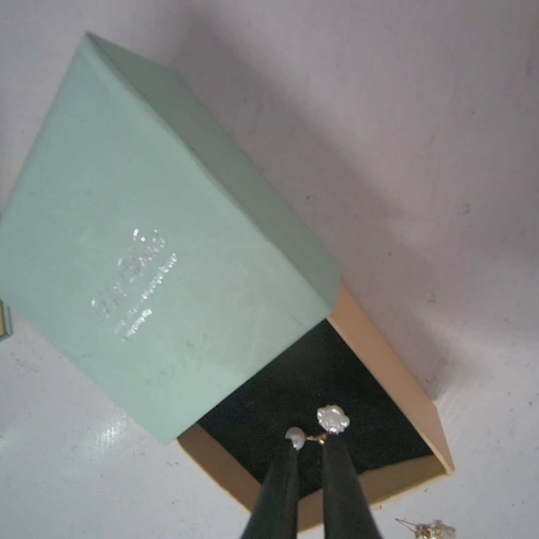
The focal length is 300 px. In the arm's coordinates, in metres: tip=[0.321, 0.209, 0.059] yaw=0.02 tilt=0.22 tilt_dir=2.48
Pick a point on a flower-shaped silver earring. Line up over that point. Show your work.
Flower-shaped silver earring: at (332, 418)
Going straight down, the gripper lands at: (304, 375)
Error right in the image ≈ 0.013 m
Error up in the image ≈ -0.017 m
Image right, in the arm's axes = (cos(yaw), sin(yaw)) = (cos(0.02), sin(0.02)) = (1.000, 0.020)
Image up, in the arm's axes = (-sin(yaw), cos(yaw)) = (-0.020, 1.000)
Move = error right × image right + error up × image up = 0.013 × (1.000, 0.020) + (-0.017) × (-0.020, 1.000) = (0.013, -0.017) m
New position = tip + move = (0.321, 0.209) + (0.013, -0.017) = (0.334, 0.192) m
Length of the move = √(0.013² + (-0.017)²) = 0.021 m
Lined up already (within 0.02 m)? 0.021 ≥ 0.02, so no
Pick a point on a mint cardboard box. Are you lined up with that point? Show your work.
Mint cardboard box: at (141, 233)
Going straight down, the gripper lands at: (304, 375)
Error right in the image ≈ -0.048 m
Error up in the image ≈ 0.061 m
Image right, in the arm's axes = (cos(yaw), sin(yaw)) = (cos(0.02), sin(0.02)) = (1.000, 0.020)
Image up, in the arm's axes = (-sin(yaw), cos(yaw)) = (-0.020, 1.000)
Move = error right × image right + error up × image up = -0.048 × (1.000, 0.020) + 0.061 × (-0.020, 1.000) = (-0.049, 0.060) m
New position = tip + move = (0.321, 0.209) + (-0.049, 0.060) = (0.272, 0.269) m
Length of the move = √((-0.049)² + 0.060²) = 0.077 m
Lined up (within 0.02 m)? 0.077 ≥ 0.02, so no
